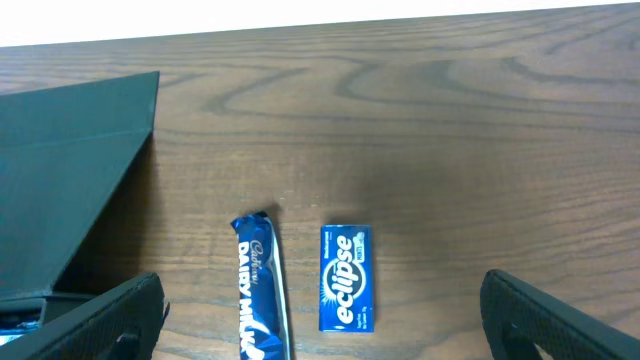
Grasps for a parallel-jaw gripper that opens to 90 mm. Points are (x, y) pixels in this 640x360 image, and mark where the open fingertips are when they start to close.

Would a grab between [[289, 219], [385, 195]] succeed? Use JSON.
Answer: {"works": false, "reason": "misses"}

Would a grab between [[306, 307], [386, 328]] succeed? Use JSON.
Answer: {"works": true}

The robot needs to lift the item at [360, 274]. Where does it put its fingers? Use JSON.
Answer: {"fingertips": [[308, 277], [384, 279]]}

